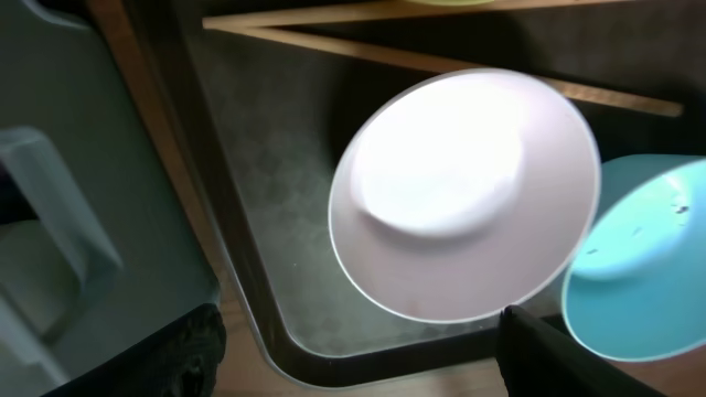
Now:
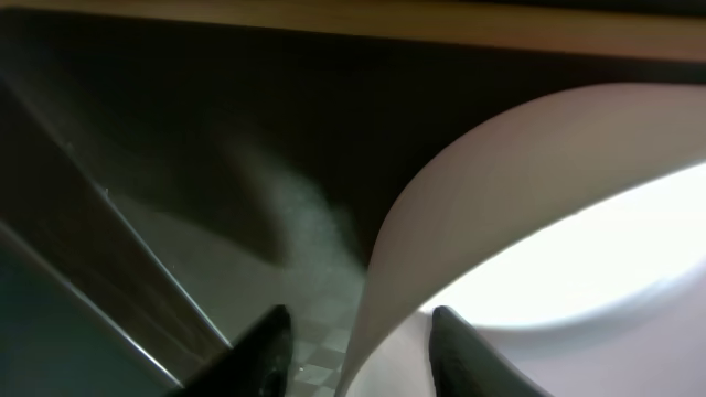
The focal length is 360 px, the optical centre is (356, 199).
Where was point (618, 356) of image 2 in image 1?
[481, 250]
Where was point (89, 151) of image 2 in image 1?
[216, 97]
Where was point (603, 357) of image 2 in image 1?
[473, 252]
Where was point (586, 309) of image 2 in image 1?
[463, 223]
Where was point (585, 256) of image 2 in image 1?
[457, 184]
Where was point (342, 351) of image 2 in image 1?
[322, 249]
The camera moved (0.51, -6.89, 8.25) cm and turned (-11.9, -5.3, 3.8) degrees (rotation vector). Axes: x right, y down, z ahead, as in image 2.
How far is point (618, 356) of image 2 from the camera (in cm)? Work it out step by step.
Match in image 1: (481, 250)
Lens distortion: small
Without the rotation = (481, 250) rotated by (11.9, 5.3, -3.8) degrees = (520, 166)
Parallax in y = 166 - 356 = -190 px
Pixels from centre = 166 - 199 = -33 px
Depth = (focal length * move down - pixels from centre * move ahead) / parallax = (360 * (-6.89) - (-33) * 8.25) / (-190) = (-2480.4 - (-272.25)) / (-190) = -2208.15 / (-190) = 11.6 cm
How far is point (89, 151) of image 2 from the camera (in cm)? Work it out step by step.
Match in image 1: (216, 97)
Lens distortion: small
Without the rotation = (216, 97) rotated by (11.9, 5.3, -3.8) degrees = (234, 24)
Parallax in x = 234 - 89 = 145 px
Pixels from centre = 234 - 356 = -122 px
Depth = (focal length * move right - pixels from centre * move ahead) / parallax = (360 * 0.51 - (-122) * 8.25) / 145 = (183.6 - (-1006.5)) / 145 = 1190.1 / 145 = 8.2 cm
